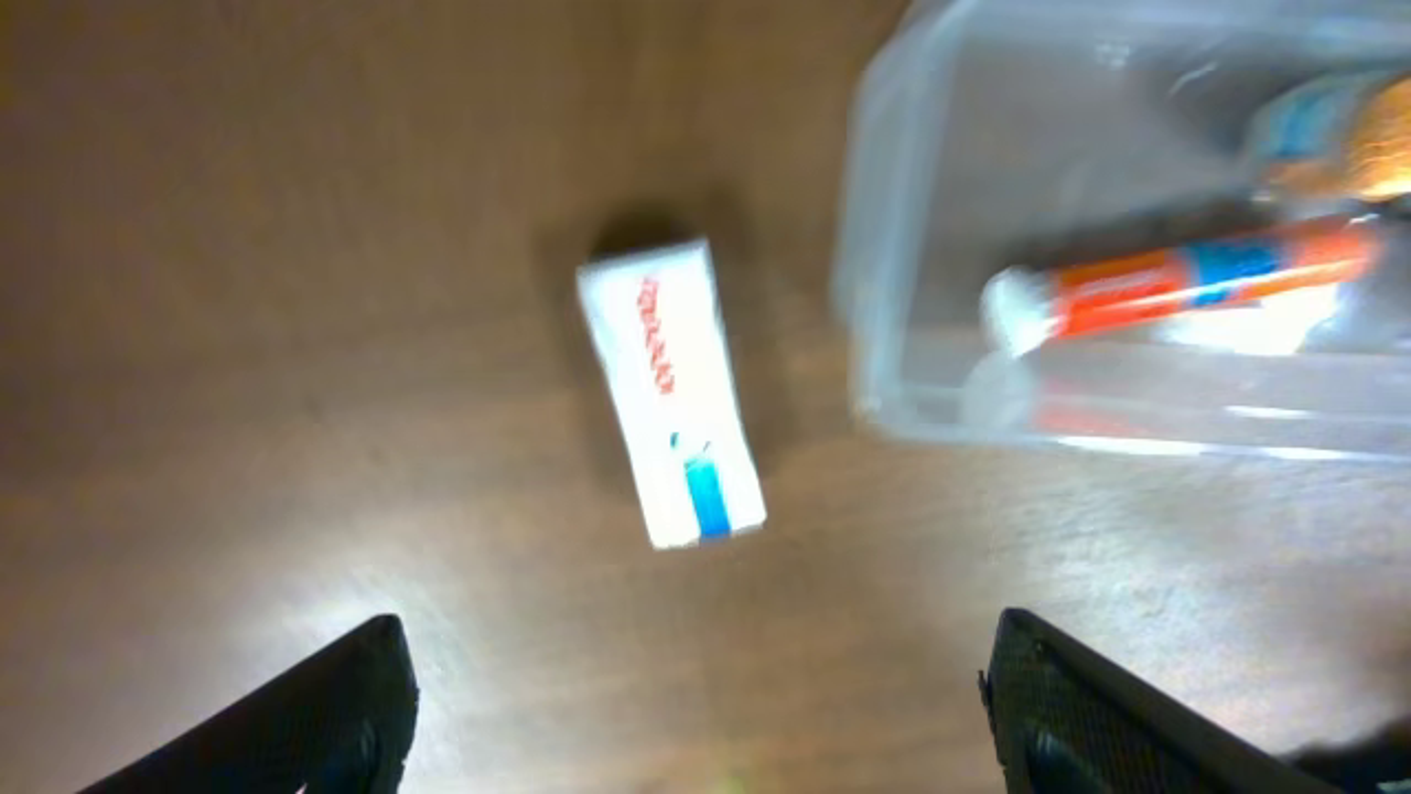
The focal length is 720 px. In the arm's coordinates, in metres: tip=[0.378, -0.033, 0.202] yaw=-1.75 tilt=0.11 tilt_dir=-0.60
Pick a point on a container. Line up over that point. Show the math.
Container: pixel (1054, 113)
Going straight down, the gripper lands at: (686, 318)
Gap right in the picture ~ 0.143 m
Gap up in the picture ~ 0.074 m
Picture right, in the arm's axes = (cos(yaw), sin(yaw)) = (cos(-1.75), sin(-1.75)) = (-0.178, -0.984)
Picture up, in the arm's axes = (-sin(yaw), cos(yaw)) = (0.984, -0.178)
Move = gap right * picture right + gap up * picture up = 0.143 * (-0.178, -0.984) + 0.074 * (0.984, -0.178) = (0.047, -0.154) m
New position = tip + move = (0.378, -0.033) + (0.047, -0.154) = (0.425, -0.187) m
Distance to move = sqrt(0.047**2 + (-0.154)**2) = 0.161 m
Lined up before the move (within 0.02 m)? 0.161 >= 0.02, so no
